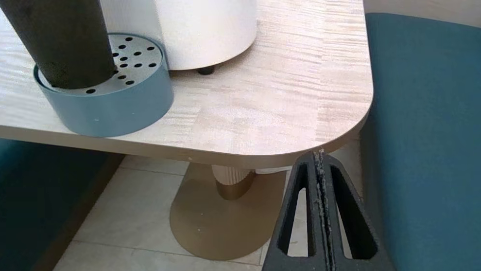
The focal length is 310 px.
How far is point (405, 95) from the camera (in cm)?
80.9
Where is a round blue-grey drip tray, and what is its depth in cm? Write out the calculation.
Location: (116, 104)
Edges: (55, 112), (166, 63)
Size in pixels = √((166 − 55)² + (112 − 63)²) = 121 px
Physical size ≈ 11.1 cm
Distance from the camera = focal length × physical size ÷ size in pixels = 310 × 11.1 ÷ 121 = 28.4 cm
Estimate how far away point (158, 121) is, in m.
0.322
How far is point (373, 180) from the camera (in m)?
0.715
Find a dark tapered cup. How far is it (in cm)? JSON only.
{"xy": [58, 41], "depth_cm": 24.5}
